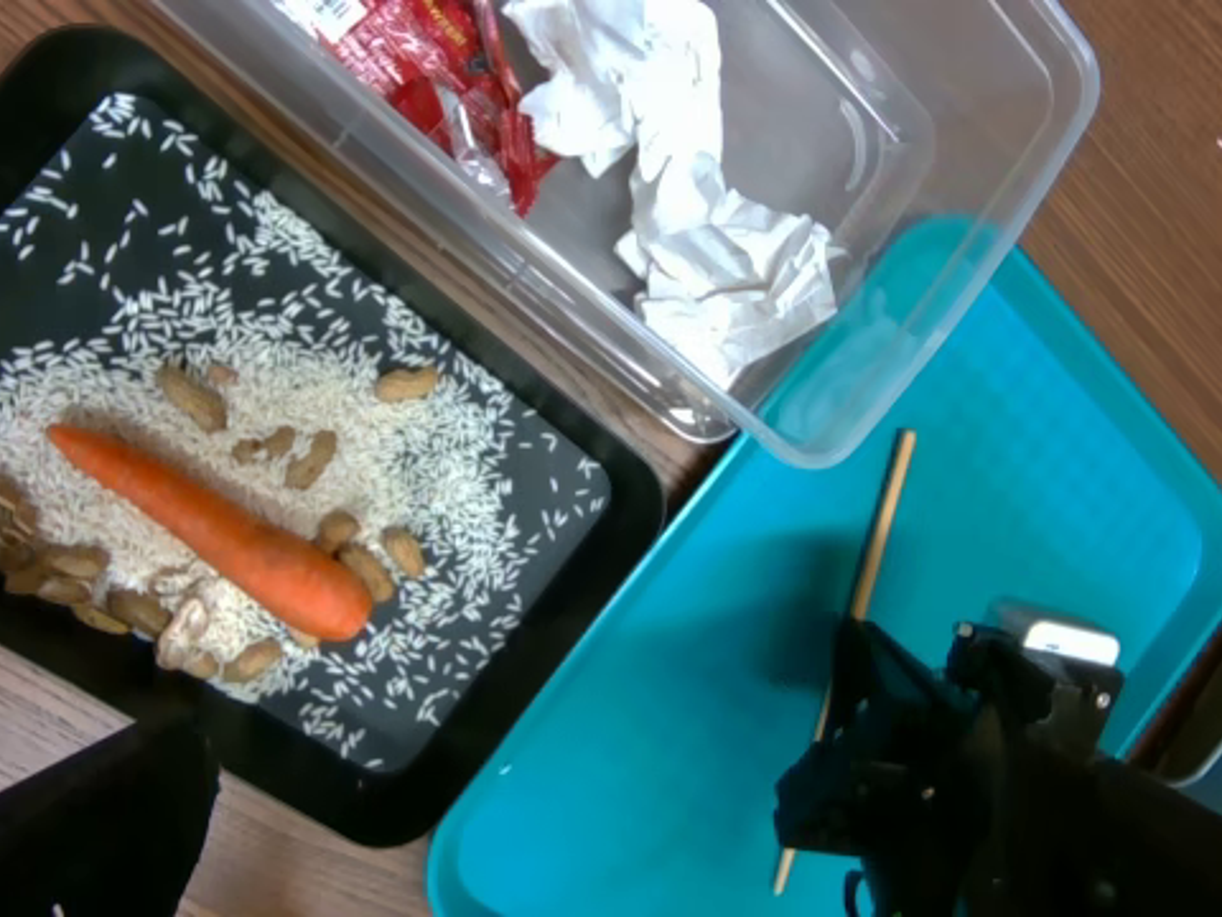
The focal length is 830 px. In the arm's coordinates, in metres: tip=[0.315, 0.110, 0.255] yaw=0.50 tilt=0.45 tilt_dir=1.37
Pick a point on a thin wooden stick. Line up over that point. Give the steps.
Thin wooden stick: pixel (907, 436)
Where the gripper would land: (419, 469)
Error right in the image ≈ 0.234 m
Error up in the image ≈ 0.010 m
Image right, in the arm's axes = (cos(yaw), sin(yaw)) = (cos(0.50), sin(0.50)) = (0.878, 0.479)
Image up, in the arm's axes = (-sin(yaw), cos(yaw)) = (-0.479, 0.878)
Move = error right × image right + error up × image up = 0.234 × (0.878, 0.479) + 0.010 × (-0.479, 0.878) = (0.201, 0.121) m
Target = tip + move = (0.315, 0.110) + (0.201, 0.121) = (0.516, 0.231) m
Distance to move = √(0.201² + 0.121²) = 0.235 m
Lined up before the move (within 0.02 m)? 0.235 ≥ 0.02, so no
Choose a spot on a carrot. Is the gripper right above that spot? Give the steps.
Carrot: pixel (291, 576)
Where the gripper would land: (419, 469)
Error right in the image ≈ -0.049 m
Error up in the image ≈ -0.035 m
Image right, in the arm's axes = (cos(yaw), sin(yaw)) = (cos(0.50), sin(0.50)) = (0.878, 0.479)
Image up, in the arm's axes = (-sin(yaw), cos(yaw)) = (-0.479, 0.878)
Move = error right × image right + error up × image up = -0.049 × (0.878, 0.479) + (-0.035) × (-0.479, 0.878) = (-0.026, -0.054) m
Target = tip + move = (0.315, 0.110) + (-0.026, -0.054) = (0.289, 0.056) m
Distance to move = √((-0.026)² + (-0.054)²) = 0.060 m
Lined up (within 0.02 m)? 0.060 ≥ 0.02, so no
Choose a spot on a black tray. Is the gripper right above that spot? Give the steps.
Black tray: pixel (82, 64)
Where the gripper would land: (419, 469)
Error right in the image ≈ -0.112 m
Error up in the image ≈ 0.145 m
Image right, in the arm's axes = (cos(yaw), sin(yaw)) = (cos(0.50), sin(0.50)) = (0.878, 0.479)
Image up, in the arm's axes = (-sin(yaw), cos(yaw)) = (-0.479, 0.878)
Move = error right × image right + error up × image up = -0.112 × (0.878, 0.479) + 0.145 × (-0.479, 0.878) = (-0.168, 0.074) m
Target = tip + move = (0.315, 0.110) + (-0.168, 0.074) = (0.147, 0.184) m
Distance to move = √((-0.168)² + 0.074²) = 0.184 m
Lined up (within 0.02 m)? 0.184 ≥ 0.02, so no
